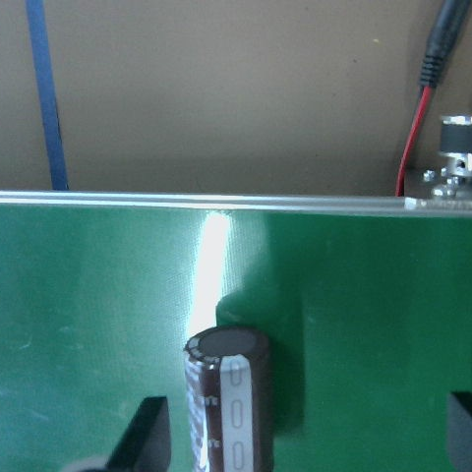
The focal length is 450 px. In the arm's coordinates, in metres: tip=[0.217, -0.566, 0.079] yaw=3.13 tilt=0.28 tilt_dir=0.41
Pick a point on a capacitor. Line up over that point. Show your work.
Capacitor: pixel (229, 403)
Where the gripper would land: (308, 394)
Offset right in the image ≈ -0.023 m
Offset up in the image ≈ 0.006 m
Image right, in the arm's axes = (cos(yaw), sin(yaw)) = (cos(3.13), sin(3.13)) = (-1.000, 0.012)
Image up, in the arm's axes = (-sin(yaw), cos(yaw)) = (-0.012, -1.000)
Move = offset right × image right + offset up × image up = -0.023 × (-1.000, 0.012) + 0.006 × (-0.012, -1.000) = (0.023, -0.006) m
Target = tip + move = (0.217, -0.566) + (0.023, -0.006) = (0.240, -0.572) m
Distance to move = √(0.023² + (-0.006)²) = 0.024 m
Lined up before the move (within 0.02 m)? 0.024 ≥ 0.02, so no
